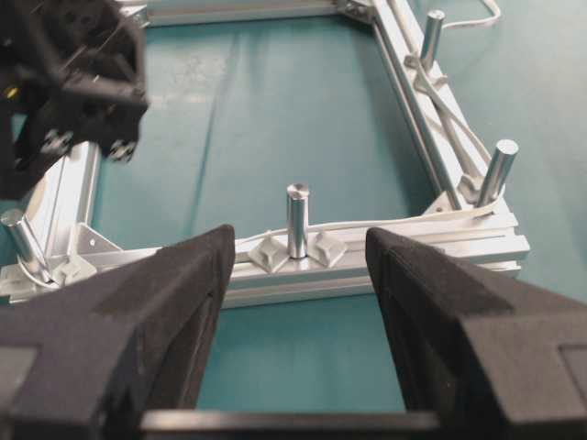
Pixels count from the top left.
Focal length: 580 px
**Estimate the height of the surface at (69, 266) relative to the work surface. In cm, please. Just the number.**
3.9

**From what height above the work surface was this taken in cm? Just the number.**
30.5

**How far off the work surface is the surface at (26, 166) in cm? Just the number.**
12.4

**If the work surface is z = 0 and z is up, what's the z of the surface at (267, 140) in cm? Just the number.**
0.0

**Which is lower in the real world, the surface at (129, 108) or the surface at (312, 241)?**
surface at (312, 241)

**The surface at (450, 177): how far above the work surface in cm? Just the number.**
3.2

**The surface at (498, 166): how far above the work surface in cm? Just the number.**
7.1

